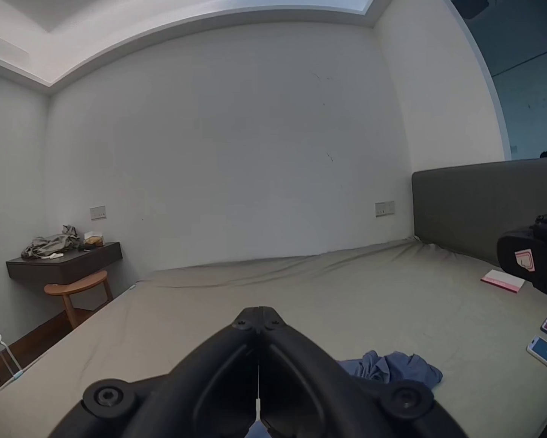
1. nearer the camera? the spot at pixel 161,330 or the spot at pixel 167,121
The spot at pixel 161,330.
2. Depth of the spot at pixel 154,195 from the viewer, in centimeters?
Approx. 135 centimeters.
3. If I'm looking through this camera, how far away is the spot at pixel 249,213, in centimeters?
Approx. 140 centimeters.
4. What's the range from the camera to the spot at pixel 368,83, in centimeters?
Approx. 135 centimeters.
5. Range to the spot at pixel 306,30, in centimeters?
Approx. 128 centimeters.
6. is the spot at pixel 297,278 closer than 60 centimeters to the camera
Answer yes or no.
No.
7. What is the distance between the spot at pixel 249,213 and the spot at pixel 368,83, measured point to point, in centimeters?
Approx. 135 centimeters.
8. Let me check the distance from the spot at pixel 161,330 to the spot at pixel 154,195. Measure in centimeters.
Approx. 99 centimeters.
